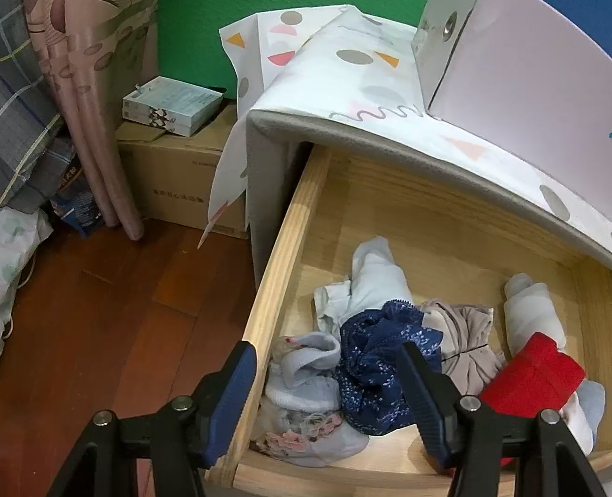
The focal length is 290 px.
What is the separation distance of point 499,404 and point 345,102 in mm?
222

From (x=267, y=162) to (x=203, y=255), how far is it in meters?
0.461

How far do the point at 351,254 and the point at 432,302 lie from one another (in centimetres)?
8.9

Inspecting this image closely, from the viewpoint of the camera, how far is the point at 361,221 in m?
0.288

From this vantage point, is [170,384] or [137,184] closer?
[170,384]

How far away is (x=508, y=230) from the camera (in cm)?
30.2

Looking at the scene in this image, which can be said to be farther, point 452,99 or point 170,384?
point 170,384

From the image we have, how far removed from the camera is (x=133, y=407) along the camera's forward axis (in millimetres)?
403

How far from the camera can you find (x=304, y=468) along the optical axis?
0.136 meters

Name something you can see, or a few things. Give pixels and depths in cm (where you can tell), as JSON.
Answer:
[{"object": "wood floor", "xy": [95, 320], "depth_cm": 47.8}, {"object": "pink curtain", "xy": [91, 85]}, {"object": "green wall mat", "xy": [199, 5]}, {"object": "patterned cloth", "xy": [330, 66], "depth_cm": 18.3}, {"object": "cardboard carton", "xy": [180, 179], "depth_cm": 49.3}]

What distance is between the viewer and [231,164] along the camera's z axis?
0.205 m

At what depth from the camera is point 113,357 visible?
1.466ft

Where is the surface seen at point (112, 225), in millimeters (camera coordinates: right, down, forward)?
(-463, -61, 578)

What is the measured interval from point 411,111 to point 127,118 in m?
0.552

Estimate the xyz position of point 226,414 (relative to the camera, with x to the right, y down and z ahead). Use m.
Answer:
(-0.024, 0.048, 0.073)

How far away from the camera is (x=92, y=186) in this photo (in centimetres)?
46.5

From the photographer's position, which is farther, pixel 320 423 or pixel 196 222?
pixel 196 222

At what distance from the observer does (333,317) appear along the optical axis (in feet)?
0.618
